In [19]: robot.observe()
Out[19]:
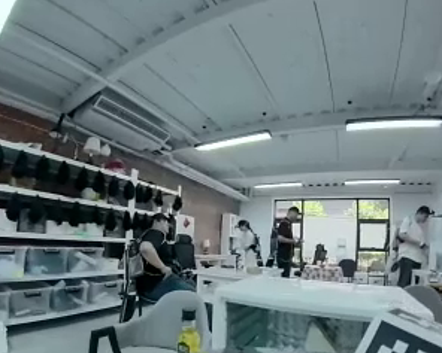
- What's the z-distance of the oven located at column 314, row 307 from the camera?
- around 0.33 m
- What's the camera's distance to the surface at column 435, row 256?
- around 2.21 m
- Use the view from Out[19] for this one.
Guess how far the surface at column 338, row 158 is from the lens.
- around 4.43 m
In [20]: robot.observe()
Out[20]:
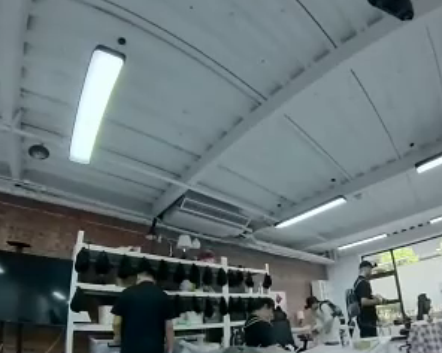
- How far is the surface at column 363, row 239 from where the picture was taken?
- around 4.30 m
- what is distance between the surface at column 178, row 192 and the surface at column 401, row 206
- around 4.22 m
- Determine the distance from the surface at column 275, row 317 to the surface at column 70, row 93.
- around 4.10 m
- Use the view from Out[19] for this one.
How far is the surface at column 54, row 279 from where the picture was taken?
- around 1.95 m
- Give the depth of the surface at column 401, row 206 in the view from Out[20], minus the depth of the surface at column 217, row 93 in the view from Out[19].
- 0.76 m
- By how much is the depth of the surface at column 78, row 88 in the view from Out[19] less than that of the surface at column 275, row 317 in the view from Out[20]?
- 0.43 m
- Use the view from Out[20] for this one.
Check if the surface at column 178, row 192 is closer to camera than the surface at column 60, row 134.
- no
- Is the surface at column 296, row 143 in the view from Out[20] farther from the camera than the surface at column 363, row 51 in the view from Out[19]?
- yes
